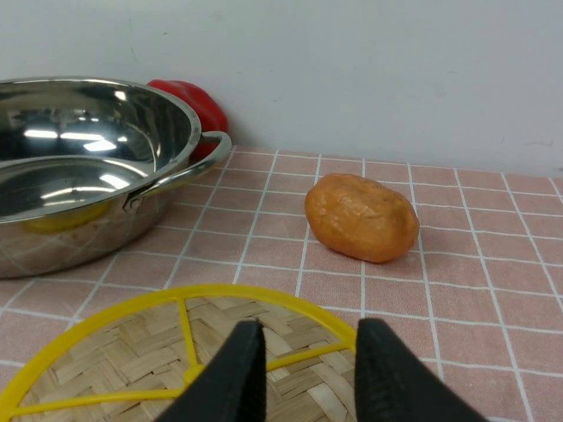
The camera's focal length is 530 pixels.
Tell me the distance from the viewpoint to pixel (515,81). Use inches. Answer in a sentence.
Pixel (515,81) appears at a camera distance of 20.3 in.
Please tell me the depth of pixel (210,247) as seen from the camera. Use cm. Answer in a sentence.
Pixel (210,247) is at a depth of 42.3 cm.
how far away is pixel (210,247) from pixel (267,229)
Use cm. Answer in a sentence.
The distance from pixel (267,229) to pixel (210,247) is 5.3 cm.
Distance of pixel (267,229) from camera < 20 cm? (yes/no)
No
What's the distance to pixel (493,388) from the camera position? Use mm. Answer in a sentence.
In this image, the depth of pixel (493,388) is roughly 304 mm.
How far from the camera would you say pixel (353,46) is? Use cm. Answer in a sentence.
Looking through the camera, pixel (353,46) is about 52.2 cm away.
